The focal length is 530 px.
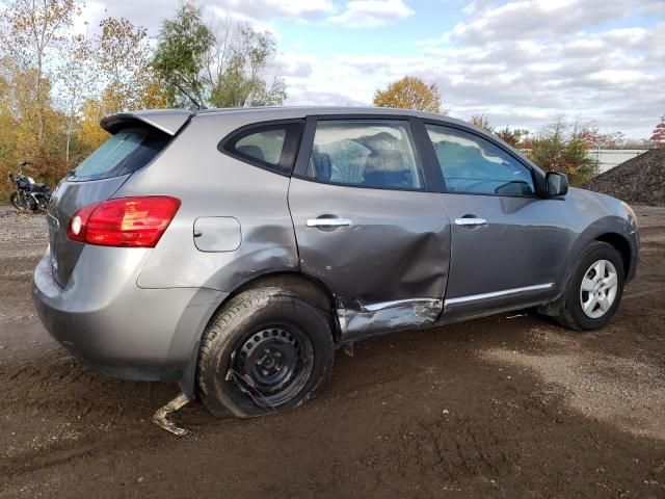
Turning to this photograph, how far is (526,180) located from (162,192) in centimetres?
269

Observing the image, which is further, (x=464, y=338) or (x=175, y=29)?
(x=175, y=29)

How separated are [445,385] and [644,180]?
66.6ft

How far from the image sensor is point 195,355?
2721mm

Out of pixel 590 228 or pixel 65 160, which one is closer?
pixel 590 228

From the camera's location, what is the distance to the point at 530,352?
4.05m

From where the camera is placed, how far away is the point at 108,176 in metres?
2.84

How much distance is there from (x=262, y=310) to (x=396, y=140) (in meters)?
1.47

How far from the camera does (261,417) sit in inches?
118

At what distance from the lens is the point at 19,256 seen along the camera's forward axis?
7.68 meters

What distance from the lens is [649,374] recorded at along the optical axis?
3.64 metres

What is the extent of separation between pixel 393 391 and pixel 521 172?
1914 mm

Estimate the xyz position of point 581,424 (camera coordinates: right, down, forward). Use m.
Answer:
(1.38, 0.97, 2.97)

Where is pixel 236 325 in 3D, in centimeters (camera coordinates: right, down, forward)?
(-50, 39, 276)

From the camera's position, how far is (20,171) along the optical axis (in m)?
15.7

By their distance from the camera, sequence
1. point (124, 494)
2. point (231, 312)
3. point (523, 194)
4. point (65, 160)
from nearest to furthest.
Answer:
point (124, 494) < point (231, 312) < point (523, 194) < point (65, 160)

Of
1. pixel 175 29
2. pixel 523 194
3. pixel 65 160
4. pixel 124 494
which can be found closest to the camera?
pixel 124 494

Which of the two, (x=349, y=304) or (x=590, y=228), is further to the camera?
(x=590, y=228)

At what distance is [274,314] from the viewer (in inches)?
112

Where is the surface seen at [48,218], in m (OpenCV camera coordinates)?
(-1.71, -0.18, 3.21)

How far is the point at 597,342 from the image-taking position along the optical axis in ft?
14.0

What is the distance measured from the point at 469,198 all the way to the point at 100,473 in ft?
8.80

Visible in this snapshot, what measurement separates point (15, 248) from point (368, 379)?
715cm
